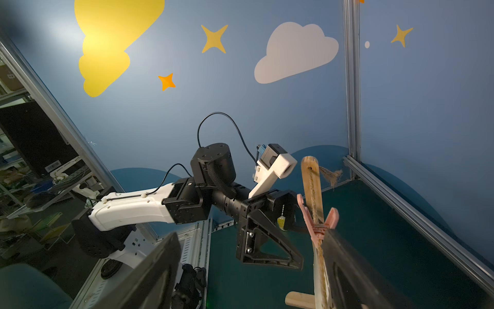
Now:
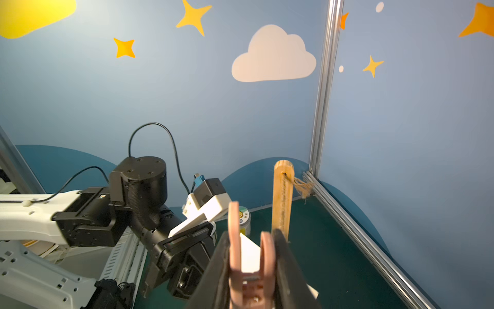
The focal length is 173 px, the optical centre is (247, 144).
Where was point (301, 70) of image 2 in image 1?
[324, 56]
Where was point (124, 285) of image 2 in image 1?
[197, 269]
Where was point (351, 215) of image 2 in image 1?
[402, 195]
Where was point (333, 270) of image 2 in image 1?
[385, 252]
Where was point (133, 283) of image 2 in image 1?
[204, 268]
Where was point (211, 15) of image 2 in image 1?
[228, 32]
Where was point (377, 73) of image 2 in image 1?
[407, 42]
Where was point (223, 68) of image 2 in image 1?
[246, 75]
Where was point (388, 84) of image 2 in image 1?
[422, 51]
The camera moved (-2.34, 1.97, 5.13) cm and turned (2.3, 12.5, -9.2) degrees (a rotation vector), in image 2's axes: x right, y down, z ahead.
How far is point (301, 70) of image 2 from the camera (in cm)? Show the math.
In image 1: (324, 56)
Lens distortion: small, but non-square pixels can throw off triangulation
Depth by eye: about 63.0 cm
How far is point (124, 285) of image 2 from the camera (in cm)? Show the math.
In image 1: (197, 269)
Lens distortion: small, but non-square pixels can throw off triangulation
Depth by eye: about 52.4 cm
